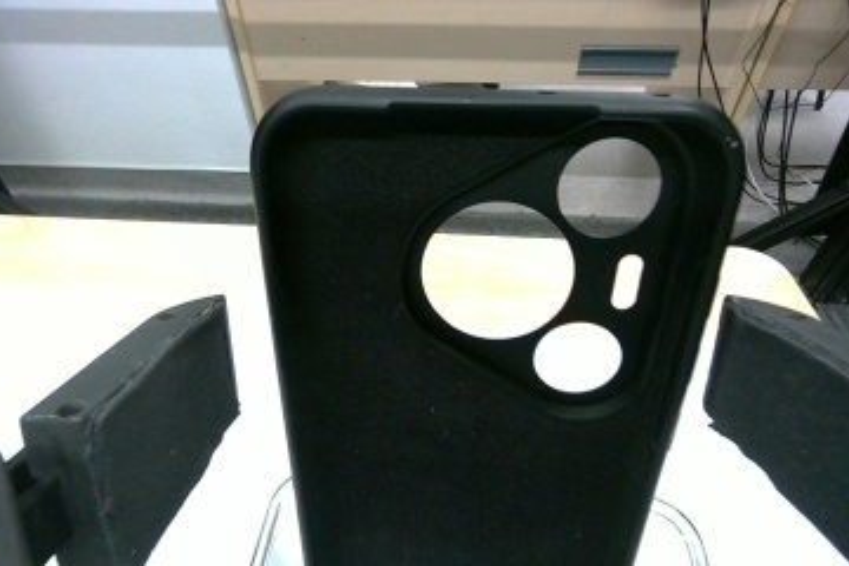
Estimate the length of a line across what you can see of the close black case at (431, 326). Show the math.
Real size ≈ 7.8 cm
Edge pixels: (274, 326), (701, 326)
Size in the image = 701 − 274 = 427 px
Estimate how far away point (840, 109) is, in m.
1.197
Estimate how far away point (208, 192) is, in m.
1.471
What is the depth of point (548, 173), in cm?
8.6
